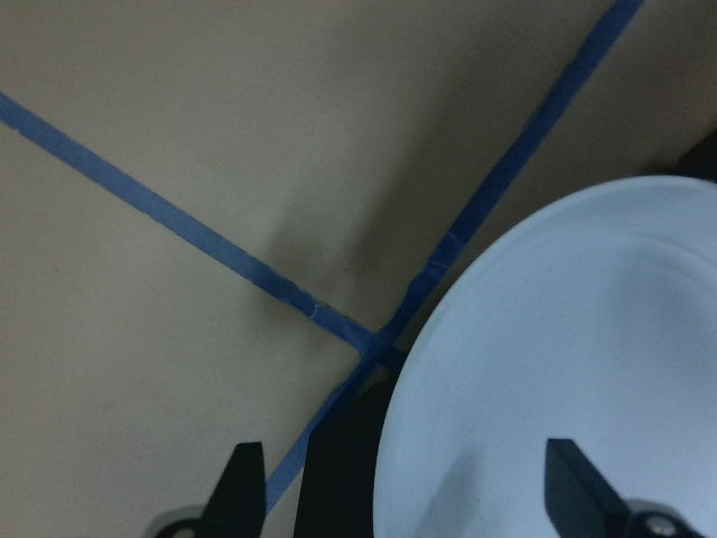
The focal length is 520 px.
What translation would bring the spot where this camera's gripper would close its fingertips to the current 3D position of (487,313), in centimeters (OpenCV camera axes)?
(3.3, -4.2, 2.5)

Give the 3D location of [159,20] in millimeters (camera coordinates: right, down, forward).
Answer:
(-73, -90, 187)

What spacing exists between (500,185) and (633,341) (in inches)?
3.11

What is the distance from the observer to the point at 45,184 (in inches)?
7.83

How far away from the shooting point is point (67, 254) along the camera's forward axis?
0.205m

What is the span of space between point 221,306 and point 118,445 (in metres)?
0.080

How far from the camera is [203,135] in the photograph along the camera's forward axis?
0.196 m

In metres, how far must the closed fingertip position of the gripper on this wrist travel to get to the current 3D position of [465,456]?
0.049

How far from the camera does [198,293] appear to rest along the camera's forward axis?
0.692 feet

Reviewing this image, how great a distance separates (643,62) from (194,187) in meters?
0.176

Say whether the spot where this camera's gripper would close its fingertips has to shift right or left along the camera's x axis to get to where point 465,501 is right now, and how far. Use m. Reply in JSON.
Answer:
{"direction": "right", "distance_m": 0.028}

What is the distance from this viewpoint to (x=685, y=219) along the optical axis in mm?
181

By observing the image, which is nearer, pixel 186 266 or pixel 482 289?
pixel 482 289

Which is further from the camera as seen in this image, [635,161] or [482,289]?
[635,161]

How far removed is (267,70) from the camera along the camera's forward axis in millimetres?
191

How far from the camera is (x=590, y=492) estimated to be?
117mm

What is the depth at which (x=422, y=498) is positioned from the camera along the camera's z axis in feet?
0.630

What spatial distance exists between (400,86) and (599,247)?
9.3 centimetres

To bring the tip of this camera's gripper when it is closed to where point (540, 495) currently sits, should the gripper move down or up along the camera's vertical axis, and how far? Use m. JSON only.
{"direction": "down", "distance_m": 0.032}

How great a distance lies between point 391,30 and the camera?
18.9 centimetres

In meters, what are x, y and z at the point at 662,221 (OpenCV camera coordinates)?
(0.105, -0.017, 0.182)

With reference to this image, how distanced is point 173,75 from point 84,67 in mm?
32

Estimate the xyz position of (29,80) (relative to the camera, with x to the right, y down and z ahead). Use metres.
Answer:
(-0.122, -0.070, 0.190)

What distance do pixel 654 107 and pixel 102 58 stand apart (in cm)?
20.7
